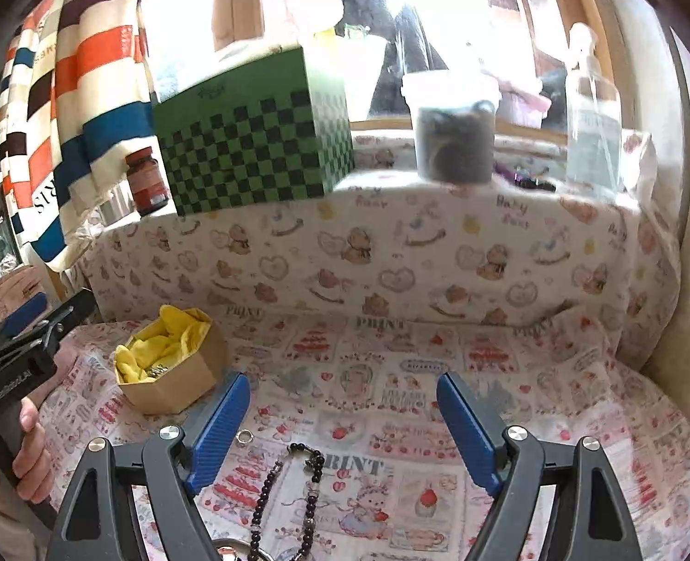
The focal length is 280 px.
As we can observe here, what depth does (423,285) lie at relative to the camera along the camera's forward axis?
0.28 meters

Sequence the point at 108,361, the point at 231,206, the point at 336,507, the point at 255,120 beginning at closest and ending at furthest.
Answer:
1. the point at 336,507
2. the point at 255,120
3. the point at 231,206
4. the point at 108,361

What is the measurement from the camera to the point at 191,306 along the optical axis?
37.8 centimetres

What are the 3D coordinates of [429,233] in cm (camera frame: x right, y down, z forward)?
(7.6, -4.3, 24.6)

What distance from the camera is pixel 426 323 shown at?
0.29m

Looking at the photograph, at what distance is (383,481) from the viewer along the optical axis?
0.490ft

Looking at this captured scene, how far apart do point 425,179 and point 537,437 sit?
0.801 ft

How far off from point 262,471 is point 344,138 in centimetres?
32.0

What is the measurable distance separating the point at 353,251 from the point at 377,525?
23.2cm

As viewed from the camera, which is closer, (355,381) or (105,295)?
(355,381)

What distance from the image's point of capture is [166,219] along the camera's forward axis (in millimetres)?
309

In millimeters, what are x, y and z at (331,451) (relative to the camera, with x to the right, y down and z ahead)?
(-9, 121, 175)

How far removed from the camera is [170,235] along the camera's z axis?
31.9cm

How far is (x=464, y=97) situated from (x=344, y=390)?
27.5cm

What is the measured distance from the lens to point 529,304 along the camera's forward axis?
252 millimetres

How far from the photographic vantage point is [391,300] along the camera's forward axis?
294 mm

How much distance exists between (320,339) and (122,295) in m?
0.43

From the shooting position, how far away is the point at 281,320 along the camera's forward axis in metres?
0.33

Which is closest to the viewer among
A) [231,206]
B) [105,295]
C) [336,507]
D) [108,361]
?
[336,507]

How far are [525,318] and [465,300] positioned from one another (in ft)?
0.25

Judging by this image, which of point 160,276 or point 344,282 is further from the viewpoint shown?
point 160,276

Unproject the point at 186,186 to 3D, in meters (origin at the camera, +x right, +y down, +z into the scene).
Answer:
(-0.163, -0.100, 0.249)

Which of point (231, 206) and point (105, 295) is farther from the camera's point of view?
point (105, 295)
